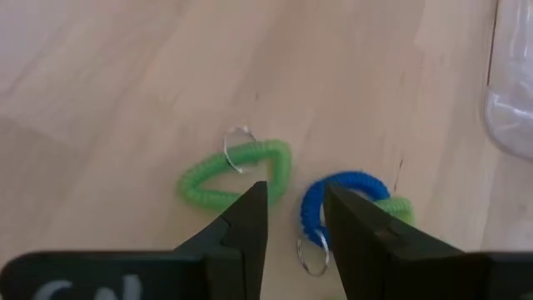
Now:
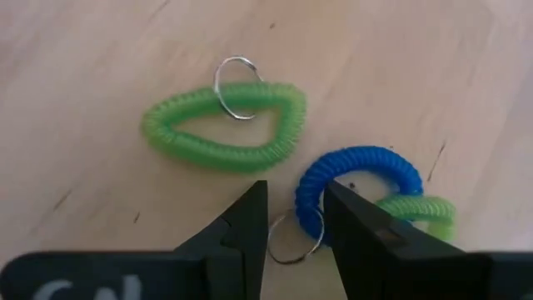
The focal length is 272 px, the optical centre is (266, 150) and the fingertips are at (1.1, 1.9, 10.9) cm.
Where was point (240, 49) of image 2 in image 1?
[237, 120]
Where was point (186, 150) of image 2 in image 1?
[212, 203]
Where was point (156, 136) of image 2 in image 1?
[188, 196]
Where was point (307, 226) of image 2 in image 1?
[314, 239]
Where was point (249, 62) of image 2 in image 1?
[246, 130]
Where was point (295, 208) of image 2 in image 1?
[302, 229]
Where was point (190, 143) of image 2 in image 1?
[214, 197]
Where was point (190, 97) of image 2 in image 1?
[207, 163]
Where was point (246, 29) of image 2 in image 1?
[239, 104]
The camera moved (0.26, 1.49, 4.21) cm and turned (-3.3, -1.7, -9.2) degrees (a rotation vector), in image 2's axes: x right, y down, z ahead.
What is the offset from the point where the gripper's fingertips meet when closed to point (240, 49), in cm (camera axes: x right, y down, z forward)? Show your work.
In image 1: (237, 120)
Lens distortion: small
Without the rotation = (237, 120) rotated by (3.3, 1.7, 9.2) degrees = (251, 101)
Parallax in y = 101 - 49 = 52 px
Pixels from centre = 101 - 150 = -49 px
Depth = (focal length × move down - pixels from centre × move ahead) / parallax = (272 × 1.49 - (-49) × 4.21) / 52 = (405.28 - (-206.29)) / 52 = 611.57 / 52 = 11.8 cm
Right of the camera = (x - centre x) × depth / focal length = (240 - 266) × 11.8 / 272 = -1.1 cm
Down from the camera = (y - centre y) × depth / focal length = (49 - 150) × 11.8 / 272 = -4.4 cm
From the fingertips = (right, down, depth) - fingertips = (-1.1, -4.4, 11.8) - (1.1, 1.9, 10.9) = (-2.2, -6.3, 0.9) cm
If I closed now, would that point be between the fingertips? no
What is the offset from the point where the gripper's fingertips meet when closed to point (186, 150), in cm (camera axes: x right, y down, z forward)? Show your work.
In image 1: (212, 203)
Lens distortion: small
Without the rotation = (212, 203) rotated by (3.3, 1.7, 9.2) degrees = (214, 178)
Parallax in x = 214 - 186 = 28 px
Pixels from centre = 214 - 266 = -52 px
Depth = (focal length × move right - pixels from centre × move ahead) / parallax = (272 × 0.26 - (-52) × 4.21) / 28 = (70.72 - (-218.92)) / 28 = 289.64 / 28 = 10.3 cm
Right of the camera = (x - centre x) × depth / focal length = (186 - 266) × 10.3 / 272 = -3.0 cm
Down from the camera = (y - centre y) × depth / focal length = (150 - 150) × 10.3 / 272 = 0.0 cm
From the fingertips = (right, down, depth) - fingertips = (-3.0, 0.0, 10.3) - (1.1, 1.9, 10.9) = (-4.1, -1.9, -0.6) cm
If I closed now, would that point be between the fingertips? no
